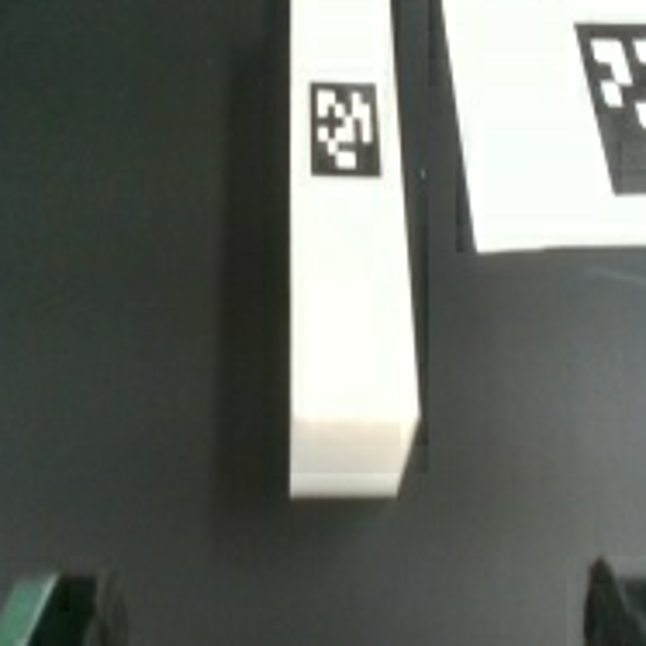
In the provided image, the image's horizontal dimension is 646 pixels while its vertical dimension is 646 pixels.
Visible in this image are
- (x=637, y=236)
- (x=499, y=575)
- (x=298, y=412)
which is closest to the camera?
(x=298, y=412)

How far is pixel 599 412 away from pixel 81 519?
0.152m

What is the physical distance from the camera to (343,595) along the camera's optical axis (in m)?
0.147

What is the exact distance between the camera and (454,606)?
0.148 m

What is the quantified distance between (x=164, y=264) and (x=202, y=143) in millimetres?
30

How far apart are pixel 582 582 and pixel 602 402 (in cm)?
3.5

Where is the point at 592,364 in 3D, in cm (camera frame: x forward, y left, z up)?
(17.3, -8.5, -0.7)

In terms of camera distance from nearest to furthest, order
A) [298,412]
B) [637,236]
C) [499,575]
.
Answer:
[298,412] < [499,575] < [637,236]

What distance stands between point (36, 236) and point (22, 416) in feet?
0.118

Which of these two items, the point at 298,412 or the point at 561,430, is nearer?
the point at 298,412

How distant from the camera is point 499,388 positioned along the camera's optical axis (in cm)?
16.8

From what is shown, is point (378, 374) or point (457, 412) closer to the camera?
point (378, 374)

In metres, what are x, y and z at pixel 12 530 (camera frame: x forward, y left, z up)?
(0.147, 0.083, -0.031)

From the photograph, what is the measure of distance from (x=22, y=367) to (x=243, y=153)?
78 mm

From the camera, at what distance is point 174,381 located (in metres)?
0.163

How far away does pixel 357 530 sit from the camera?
0.152m

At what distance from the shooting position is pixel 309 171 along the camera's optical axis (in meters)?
0.150

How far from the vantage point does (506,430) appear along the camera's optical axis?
0.164m

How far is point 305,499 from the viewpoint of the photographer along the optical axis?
154 mm

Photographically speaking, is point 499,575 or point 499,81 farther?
point 499,81

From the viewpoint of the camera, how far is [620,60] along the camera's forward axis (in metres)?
0.212

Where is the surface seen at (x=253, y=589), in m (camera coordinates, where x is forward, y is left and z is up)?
(0.146, 0.019, -0.040)

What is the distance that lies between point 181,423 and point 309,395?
1.88 inches
